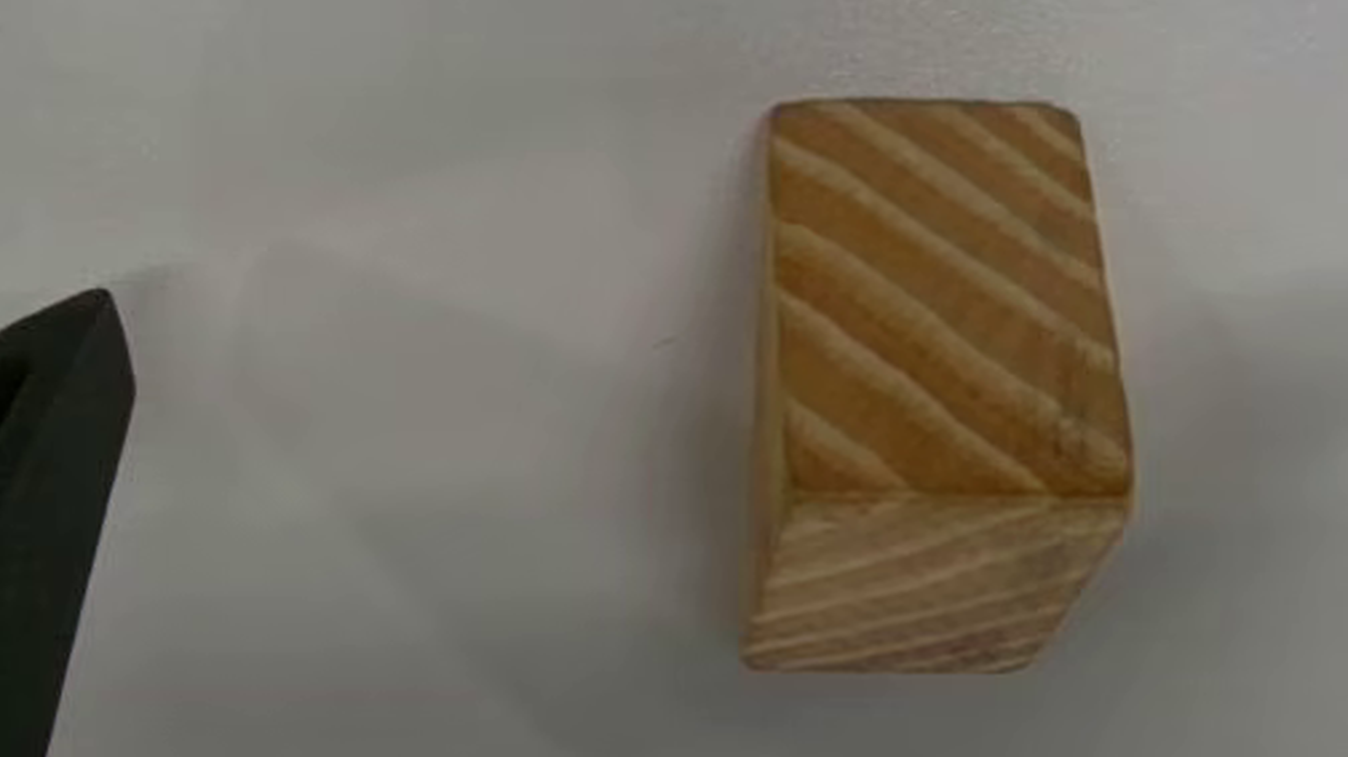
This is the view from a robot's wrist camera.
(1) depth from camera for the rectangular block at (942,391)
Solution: about 12.1 centimetres
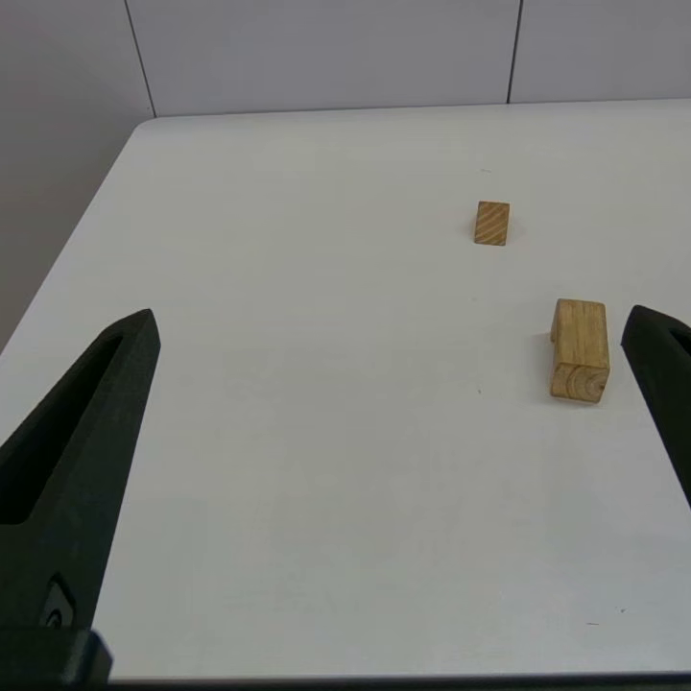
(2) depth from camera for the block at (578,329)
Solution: about 37.7 centimetres
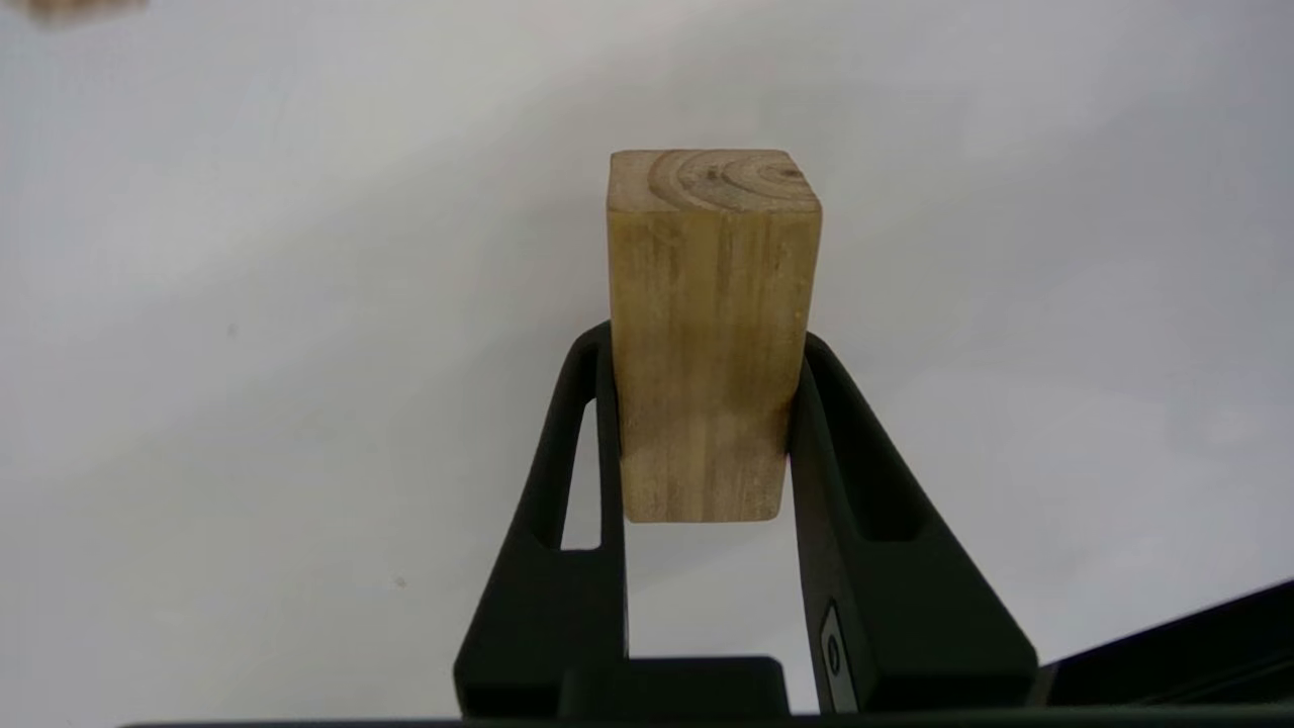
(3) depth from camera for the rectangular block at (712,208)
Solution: about 8.8 centimetres
